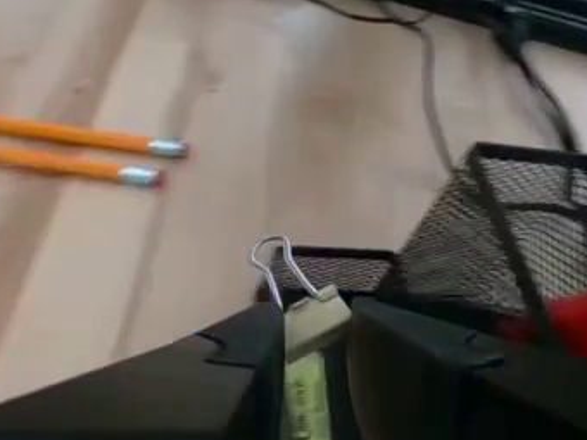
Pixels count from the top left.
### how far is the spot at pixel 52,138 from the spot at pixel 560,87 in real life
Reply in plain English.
Measured point to point, the spot at pixel 560,87 and the spot at pixel 52,138 are 14.3 inches apart.

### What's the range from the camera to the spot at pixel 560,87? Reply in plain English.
The camera sees the spot at pixel 560,87 at a depth of 17.0 inches.

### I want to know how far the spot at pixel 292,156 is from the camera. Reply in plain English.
Relative to the camera, the spot at pixel 292,156 sits at a depth of 12.0 inches.

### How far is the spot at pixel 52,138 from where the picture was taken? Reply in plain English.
The spot at pixel 52,138 sits 10.4 inches from the camera.

